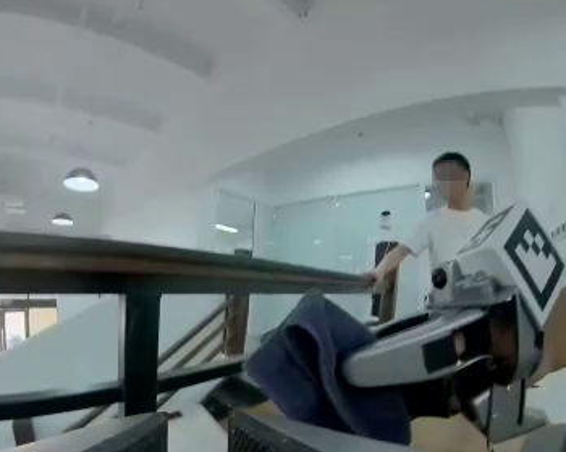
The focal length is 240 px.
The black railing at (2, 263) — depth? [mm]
144
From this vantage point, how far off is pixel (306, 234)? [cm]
547.9
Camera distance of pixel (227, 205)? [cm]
524.1
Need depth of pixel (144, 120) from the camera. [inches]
186.1
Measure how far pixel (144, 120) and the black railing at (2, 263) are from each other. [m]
5.741
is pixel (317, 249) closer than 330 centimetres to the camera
no
